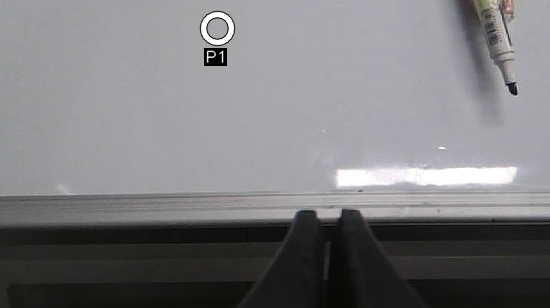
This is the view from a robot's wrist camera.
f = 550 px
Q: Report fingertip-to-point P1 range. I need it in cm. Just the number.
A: 26.9
